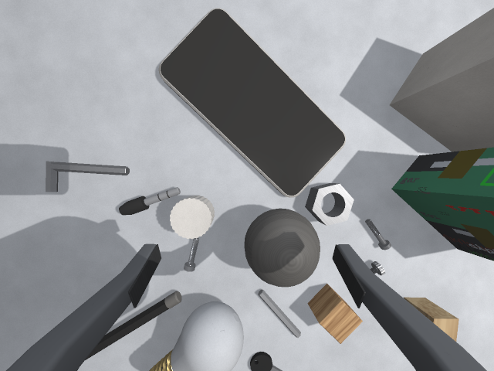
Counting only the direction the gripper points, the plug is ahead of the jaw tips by 0.061 meters.
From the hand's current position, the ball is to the right.
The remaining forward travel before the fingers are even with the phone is 0.098 meters.
